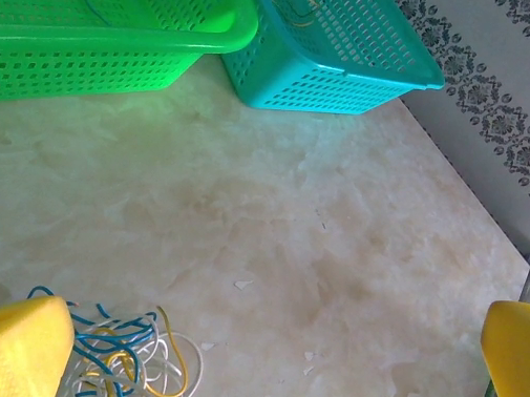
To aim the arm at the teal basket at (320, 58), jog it 4 centimeters to the right and 1 centimeter up.
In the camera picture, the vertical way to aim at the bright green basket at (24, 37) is up.
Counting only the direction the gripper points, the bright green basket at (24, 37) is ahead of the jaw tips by 13 centimeters.
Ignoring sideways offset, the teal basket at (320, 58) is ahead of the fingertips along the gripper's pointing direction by 27 centimeters.
